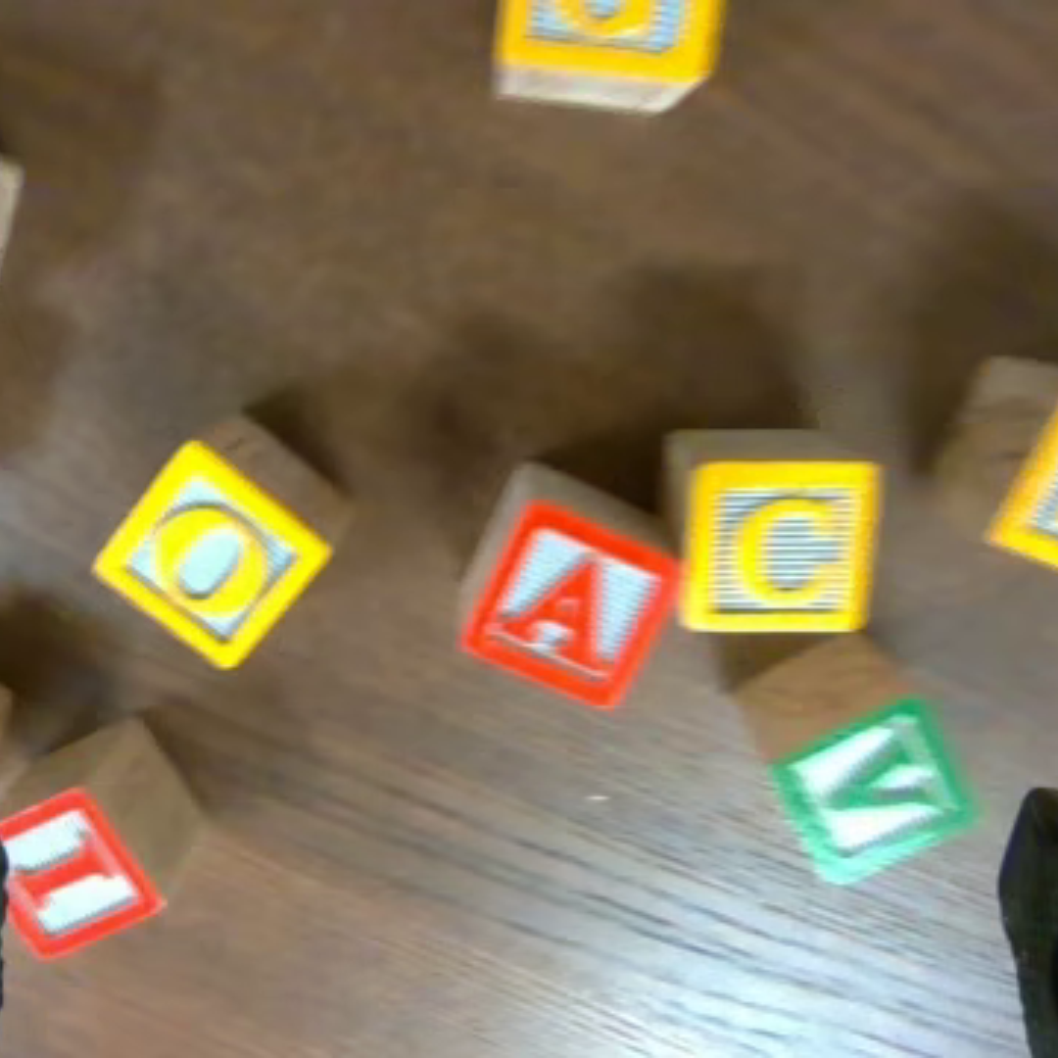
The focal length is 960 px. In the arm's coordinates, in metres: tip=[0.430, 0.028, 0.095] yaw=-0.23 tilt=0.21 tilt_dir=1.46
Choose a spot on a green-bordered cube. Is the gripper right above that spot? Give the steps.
Green-bordered cube: pixel (874, 792)
Going straight down, the gripper lands at: (480, 625)
Error right in the picture ~ 0.072 m
Error up in the picture ~ -0.030 m
Picture right, in the arm's axes = (cos(yaw), sin(yaw)) = (cos(-0.23), sin(-0.23)) = (0.974, -0.228)
Picture up, in the arm's axes = (-sin(yaw), cos(yaw)) = (0.228, 0.974)
Move = error right * picture right + error up * picture up = 0.072 * (0.974, -0.228) + (-0.030) * (0.228, 0.974) = (0.063, -0.046) m
Goal = tip + move = (0.430, 0.028) + (0.063, -0.046) = (0.493, -0.018) m
Distance to move = sqrt(0.063**2 + (-0.046)**2) = 0.078 m
Lined up (within 0.02 m)? 0.078 >= 0.02, so no
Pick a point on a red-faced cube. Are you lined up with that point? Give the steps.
Red-faced cube: pixel (568, 589)
Going straight down, the gripper lands at: (480, 625)
Error right in the picture ~ 0.015 m
Error up in the picture ~ 0.007 m
Picture right, in the arm's axes = (cos(yaw), sin(yaw)) = (cos(-0.23), sin(-0.23)) = (0.974, -0.228)
Picture up, in the arm's axes = (-sin(yaw), cos(yaw)) = (0.228, 0.974)
Move = error right * picture right + error up * picture up = 0.015 * (0.974, -0.228) + 0.007 * (0.228, 0.974) = (0.016, 0.003) m
Goal = tip + move = (0.430, 0.028) + (0.016, 0.003) = (0.446, 0.031) m
Distance to move = sqrt(0.016**2 + 0.003**2) = 0.016 m
Lined up (within 0.02 m)? 0.016 < 0.02, so yes
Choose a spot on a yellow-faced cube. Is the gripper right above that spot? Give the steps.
Yellow-faced cube: pixel (771, 489)
Going straight down, the gripper lands at: (480, 625)
Error right in the picture ~ 0.048 m
Error up in the picture ~ 0.025 m
Picture right, in the arm's axes = (cos(yaw), sin(yaw)) = (cos(-0.23), sin(-0.23)) = (0.974, -0.228)
Picture up, in the arm's axes = (-sin(yaw), cos(yaw)) = (0.228, 0.974)
Move = error right * picture right + error up * picture up = 0.048 * (0.974, -0.228) + 0.025 * (0.228, 0.974) = (0.052, 0.013) m
Goal = tip + move = (0.430, 0.028) + (0.052, 0.013) = (0.482, 0.041) m
Distance to move = sqrt(0.052**2 + 0.013**2) = 0.054 m
Lined up (within 0.02 m)? 0.054 >= 0.02, so no
